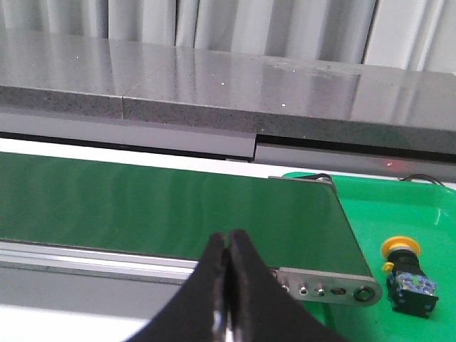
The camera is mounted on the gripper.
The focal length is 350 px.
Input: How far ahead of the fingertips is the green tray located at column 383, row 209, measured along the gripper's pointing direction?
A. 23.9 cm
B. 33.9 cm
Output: B
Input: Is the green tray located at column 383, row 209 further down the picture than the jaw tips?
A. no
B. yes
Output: A
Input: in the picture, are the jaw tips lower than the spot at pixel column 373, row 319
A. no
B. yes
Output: A
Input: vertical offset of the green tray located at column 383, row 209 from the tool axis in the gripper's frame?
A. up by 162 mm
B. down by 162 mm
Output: B
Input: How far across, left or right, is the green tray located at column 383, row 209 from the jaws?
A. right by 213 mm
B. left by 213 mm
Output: A
